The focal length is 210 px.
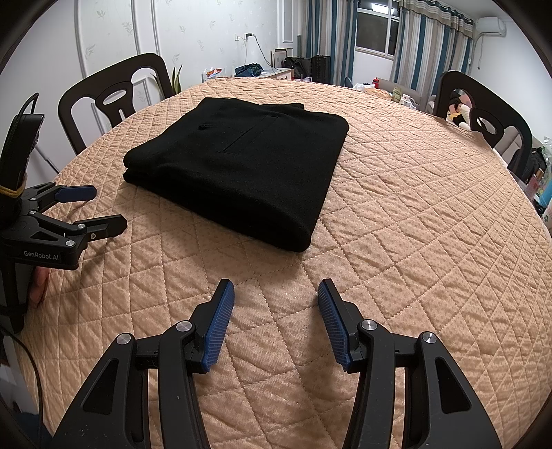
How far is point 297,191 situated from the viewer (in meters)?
0.141

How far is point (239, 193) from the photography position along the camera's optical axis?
0.136 m

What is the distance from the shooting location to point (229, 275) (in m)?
0.129

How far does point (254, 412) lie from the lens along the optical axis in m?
0.078

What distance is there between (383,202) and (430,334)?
12.8 centimetres

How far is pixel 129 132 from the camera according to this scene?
307 millimetres

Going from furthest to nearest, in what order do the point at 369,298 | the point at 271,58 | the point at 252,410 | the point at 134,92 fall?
1. the point at 271,58
2. the point at 134,92
3. the point at 369,298
4. the point at 252,410

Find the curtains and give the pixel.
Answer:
[424,51]

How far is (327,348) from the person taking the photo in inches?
3.93

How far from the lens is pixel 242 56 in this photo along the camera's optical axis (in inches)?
70.80

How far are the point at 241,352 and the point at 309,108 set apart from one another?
35.1 centimetres

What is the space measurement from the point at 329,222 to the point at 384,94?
1.639m

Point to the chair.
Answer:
[103, 100]

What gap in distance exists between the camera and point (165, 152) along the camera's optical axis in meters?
0.175

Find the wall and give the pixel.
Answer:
(114, 27)

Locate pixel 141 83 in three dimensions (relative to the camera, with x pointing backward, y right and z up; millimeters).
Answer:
(-1031, -956, 1078)

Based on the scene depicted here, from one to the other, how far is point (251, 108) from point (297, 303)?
238mm

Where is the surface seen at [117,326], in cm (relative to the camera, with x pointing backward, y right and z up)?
(-10.3, -10.5, -6.4)

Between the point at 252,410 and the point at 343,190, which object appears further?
the point at 343,190

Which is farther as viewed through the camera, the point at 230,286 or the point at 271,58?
the point at 271,58
